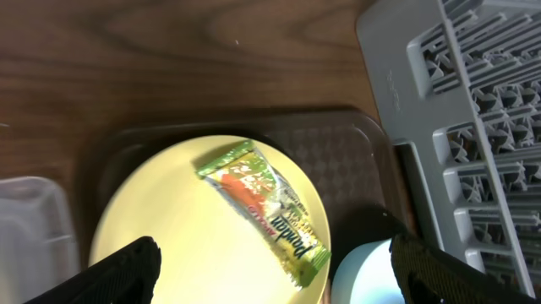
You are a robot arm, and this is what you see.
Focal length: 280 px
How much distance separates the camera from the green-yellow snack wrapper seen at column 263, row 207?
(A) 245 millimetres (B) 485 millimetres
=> (A)
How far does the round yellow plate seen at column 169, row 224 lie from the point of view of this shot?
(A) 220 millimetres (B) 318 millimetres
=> (A)
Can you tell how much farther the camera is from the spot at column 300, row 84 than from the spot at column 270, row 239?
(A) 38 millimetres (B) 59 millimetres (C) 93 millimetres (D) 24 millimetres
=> (B)
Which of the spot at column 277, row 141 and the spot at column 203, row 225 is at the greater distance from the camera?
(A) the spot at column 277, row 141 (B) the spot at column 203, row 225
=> (A)
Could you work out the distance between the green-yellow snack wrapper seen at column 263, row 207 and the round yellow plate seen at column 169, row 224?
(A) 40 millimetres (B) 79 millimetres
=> (B)
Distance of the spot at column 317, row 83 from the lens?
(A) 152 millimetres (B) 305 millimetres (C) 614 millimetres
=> (B)
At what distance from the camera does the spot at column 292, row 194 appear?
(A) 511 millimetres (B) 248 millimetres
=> (B)
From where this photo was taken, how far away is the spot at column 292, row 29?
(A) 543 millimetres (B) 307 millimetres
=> (B)
